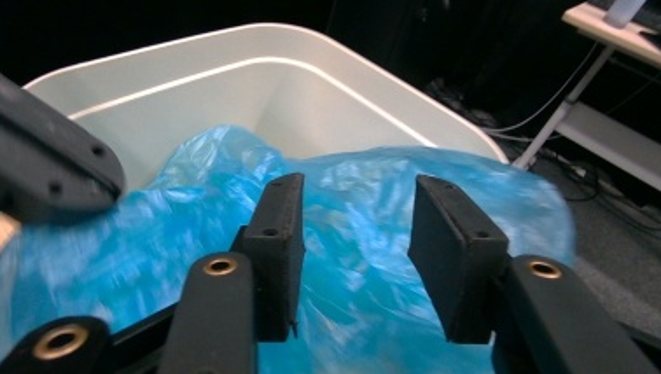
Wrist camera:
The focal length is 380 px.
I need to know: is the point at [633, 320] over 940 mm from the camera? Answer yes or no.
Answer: Yes
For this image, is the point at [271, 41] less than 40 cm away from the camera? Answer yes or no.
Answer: Yes
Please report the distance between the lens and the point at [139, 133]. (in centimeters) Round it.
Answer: Roughly 20 cm
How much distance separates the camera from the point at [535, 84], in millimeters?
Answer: Roughly 1769 mm
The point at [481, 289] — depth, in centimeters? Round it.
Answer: Roughly 8 cm
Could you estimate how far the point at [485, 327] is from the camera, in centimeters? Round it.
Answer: Roughly 8 cm
